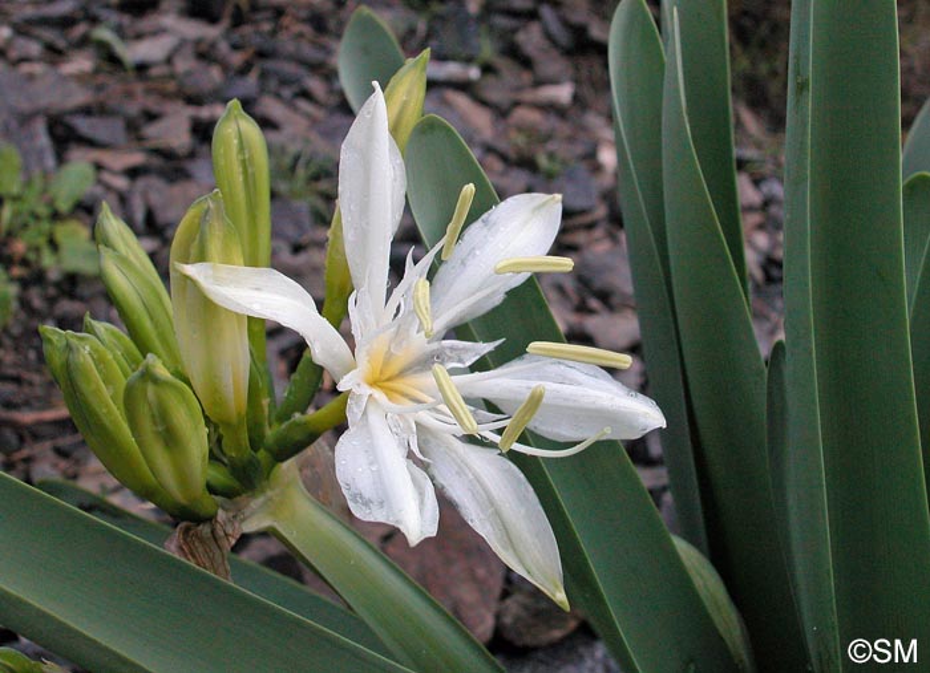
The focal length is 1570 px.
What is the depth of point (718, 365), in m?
0.291
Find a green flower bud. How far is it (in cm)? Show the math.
Location: (207, 319)
Edge pixels: (197, 199), (223, 425)
Size in the image = √((223 - 197)² + (425 - 199)²) = 227 px
Physical size ≈ 3.4 cm
Depth = focal length · physical size / size in the image = 1570 · 3.4 / 227 = 23.5 cm
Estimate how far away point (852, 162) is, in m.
0.250
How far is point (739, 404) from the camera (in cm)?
29.5
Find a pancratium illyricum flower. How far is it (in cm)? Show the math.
Location: (432, 367)
Edge pixels: (344, 144), (563, 605)
Size in the image = √((563 - 344)² + (605 - 144)²) = 510 px
Physical size ≈ 8.1 cm
Depth = focal length · physical size / size in the image = 1570 · 8.1 / 510 = 24.9 cm
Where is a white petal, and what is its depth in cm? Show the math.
Location: (371, 199)
Edge pixels: (368, 313), (376, 85)
Size in the image = √((376 - 368)² + (313 - 85)²) = 228 px
Physical size ≈ 3.6 cm
Depth = focal length · physical size / size in the image = 1570 · 3.6 / 228 = 24.8 cm
